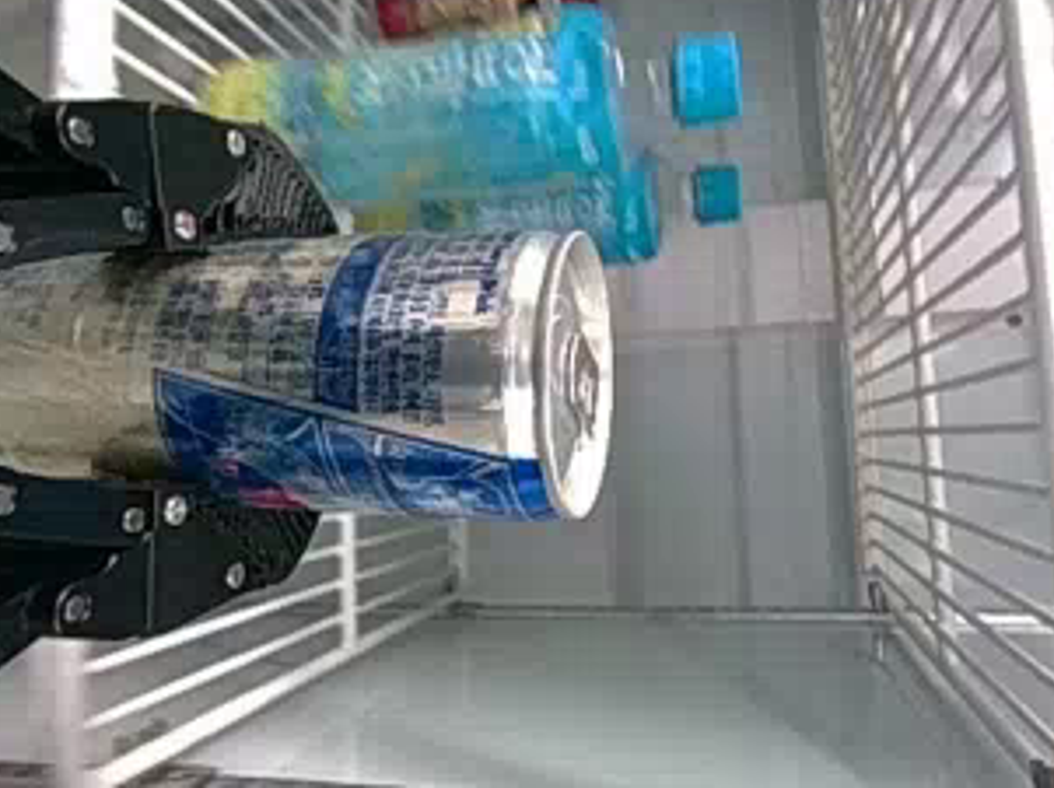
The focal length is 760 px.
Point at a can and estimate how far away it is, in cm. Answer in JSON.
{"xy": [351, 372], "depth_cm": 12.3}
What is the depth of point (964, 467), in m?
0.489
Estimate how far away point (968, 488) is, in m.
0.489
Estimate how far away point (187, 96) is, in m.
0.290
